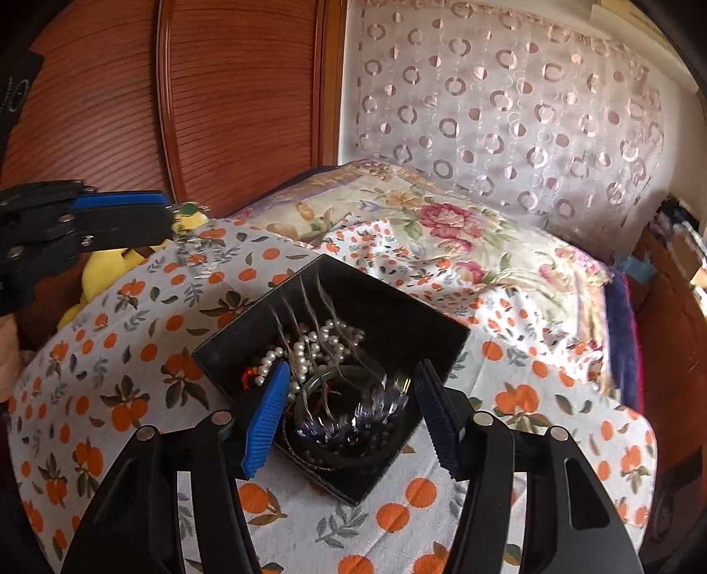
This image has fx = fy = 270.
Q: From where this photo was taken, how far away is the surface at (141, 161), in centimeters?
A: It's about 55.1cm away.
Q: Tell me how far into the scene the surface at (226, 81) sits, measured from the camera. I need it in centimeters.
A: 61.0cm from the camera.
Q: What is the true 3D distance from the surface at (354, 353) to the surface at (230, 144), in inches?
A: Just about 36.5in.
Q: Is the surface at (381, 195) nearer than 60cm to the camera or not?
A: no
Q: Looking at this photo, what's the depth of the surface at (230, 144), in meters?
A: Maybe 0.777m.
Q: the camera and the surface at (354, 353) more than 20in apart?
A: no
